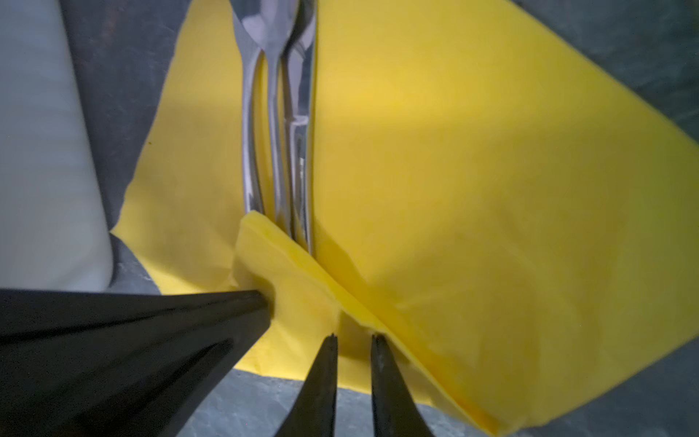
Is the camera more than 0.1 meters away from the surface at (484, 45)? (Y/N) N
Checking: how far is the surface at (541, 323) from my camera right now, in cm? 7 centimeters
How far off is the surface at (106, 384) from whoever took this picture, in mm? 62 millimeters
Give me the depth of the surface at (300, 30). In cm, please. 9 centimeters
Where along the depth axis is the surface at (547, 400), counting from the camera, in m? 0.08 meters
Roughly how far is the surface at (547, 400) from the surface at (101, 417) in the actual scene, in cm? 14 centimeters
